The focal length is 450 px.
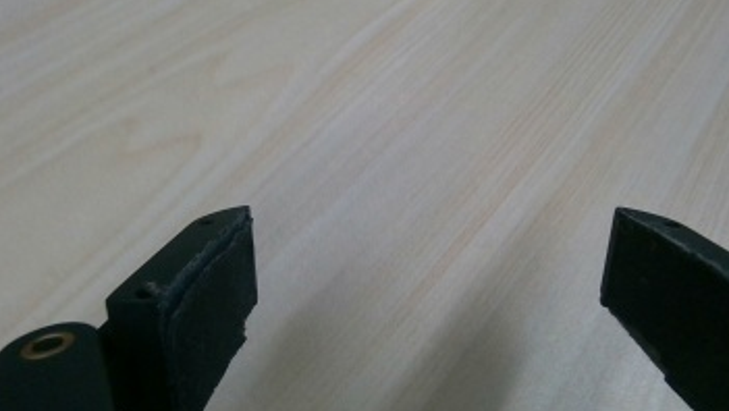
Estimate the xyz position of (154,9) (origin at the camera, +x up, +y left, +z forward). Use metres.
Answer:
(0.075, 0.080, 0.175)

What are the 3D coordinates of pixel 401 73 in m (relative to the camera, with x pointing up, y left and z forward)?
(0.049, -0.014, 0.165)

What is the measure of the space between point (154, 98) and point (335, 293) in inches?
3.61

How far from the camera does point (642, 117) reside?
159 millimetres

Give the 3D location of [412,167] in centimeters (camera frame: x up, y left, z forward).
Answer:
(1.3, -1.6, 14.7)

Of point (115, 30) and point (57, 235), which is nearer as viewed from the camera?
point (57, 235)

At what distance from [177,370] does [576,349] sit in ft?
0.341

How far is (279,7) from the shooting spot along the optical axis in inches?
7.02

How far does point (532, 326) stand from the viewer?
0.125 metres

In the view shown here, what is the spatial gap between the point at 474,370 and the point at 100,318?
10.1 cm

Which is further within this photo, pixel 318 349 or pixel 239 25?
pixel 239 25

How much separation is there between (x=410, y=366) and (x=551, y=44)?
0.136 m

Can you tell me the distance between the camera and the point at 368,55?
16.9cm

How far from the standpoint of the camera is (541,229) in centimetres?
13.8

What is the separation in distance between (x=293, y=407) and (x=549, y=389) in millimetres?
67

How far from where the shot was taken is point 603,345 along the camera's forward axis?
123 mm

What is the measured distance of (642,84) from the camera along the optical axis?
167 millimetres

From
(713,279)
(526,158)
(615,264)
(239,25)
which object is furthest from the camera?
(239,25)

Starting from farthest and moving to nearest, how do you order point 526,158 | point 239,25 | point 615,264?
point 239,25 > point 526,158 > point 615,264

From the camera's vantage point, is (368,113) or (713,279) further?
(368,113)

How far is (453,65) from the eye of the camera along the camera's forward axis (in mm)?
168

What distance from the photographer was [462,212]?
140 mm
